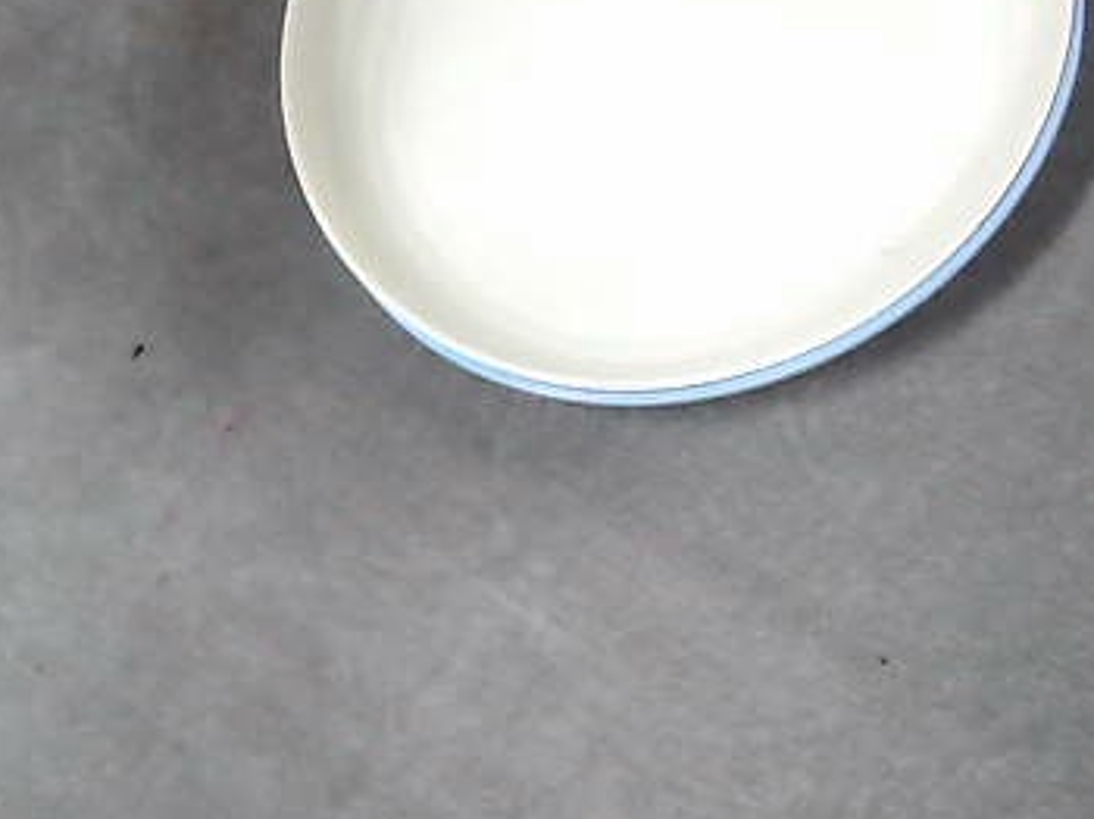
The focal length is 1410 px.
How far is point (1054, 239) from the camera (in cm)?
35.0
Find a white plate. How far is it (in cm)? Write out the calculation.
Location: (651, 129)
Opposite edges: (289, 129), (1054, 129)
Size in pixels = 1054 - 289 = 765 px
Physical size ≈ 19.6 cm
Depth = focal length * physical size / size in pixels = 1410 * 19.6 / 765 = 36.1 cm
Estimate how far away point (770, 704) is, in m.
0.337
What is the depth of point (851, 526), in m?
0.344
